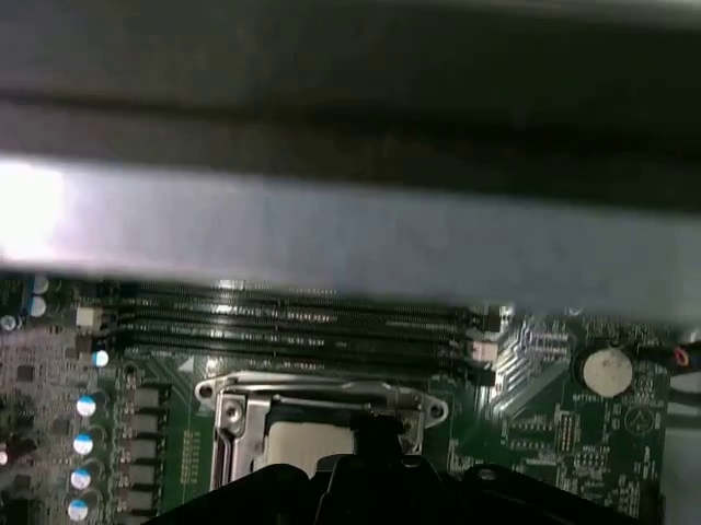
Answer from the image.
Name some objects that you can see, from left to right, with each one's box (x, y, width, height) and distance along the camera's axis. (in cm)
- green motherboard: [0, 276, 679, 249], 17.8 cm
- blue white capacitor: [27, 295, 20, 23], 17.0 cm
- blue white capacitor: [33, 275, 16, 20], 17.1 cm
- blue white capacitor: [68, 490, 33, 32], 17.3 cm
- blue white capacitor: [70, 458, 34, 32], 17.4 cm
- blue white capacitor: [73, 433, 21, 22], 17.0 cm
- blue white capacitor: [76, 395, 21, 23], 17.1 cm
- blue white capacitor: [92, 350, 18, 18], 17.0 cm
- silver cpu socket: [195, 371, 253, 119], 17.3 cm

